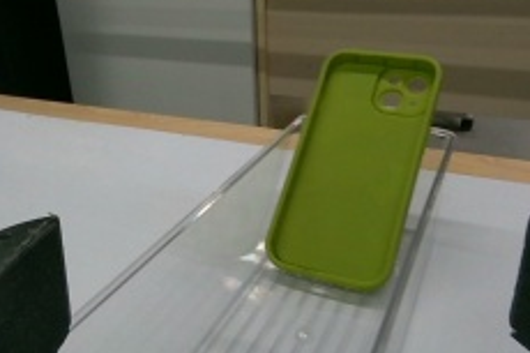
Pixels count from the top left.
Q1. In the real world, how wide is the green phone case? Give it in inches. Format: JSON
A1. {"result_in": 3.0}

